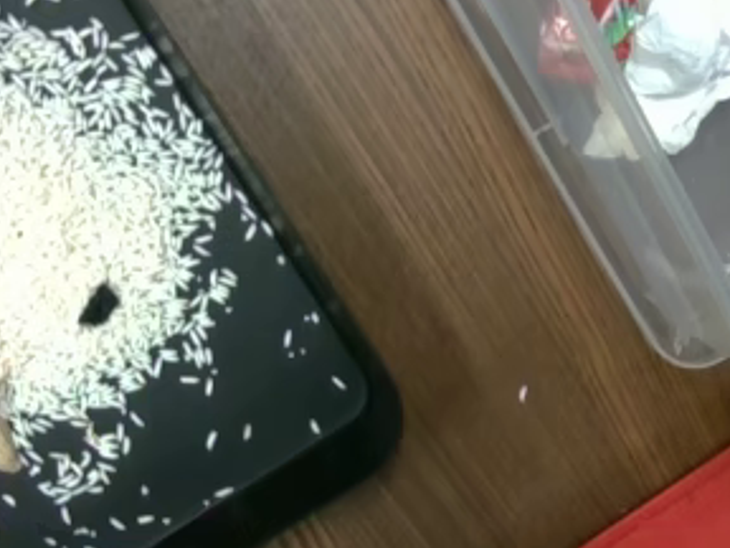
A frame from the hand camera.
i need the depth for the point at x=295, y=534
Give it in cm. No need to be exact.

33

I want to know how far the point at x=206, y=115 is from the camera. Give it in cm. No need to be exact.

31

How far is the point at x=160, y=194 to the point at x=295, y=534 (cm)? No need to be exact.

14

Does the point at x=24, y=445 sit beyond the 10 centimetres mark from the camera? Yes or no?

Yes.

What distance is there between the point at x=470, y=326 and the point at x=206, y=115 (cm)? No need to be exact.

12

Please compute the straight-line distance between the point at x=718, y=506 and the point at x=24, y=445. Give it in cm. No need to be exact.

28

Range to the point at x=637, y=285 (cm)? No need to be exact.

32

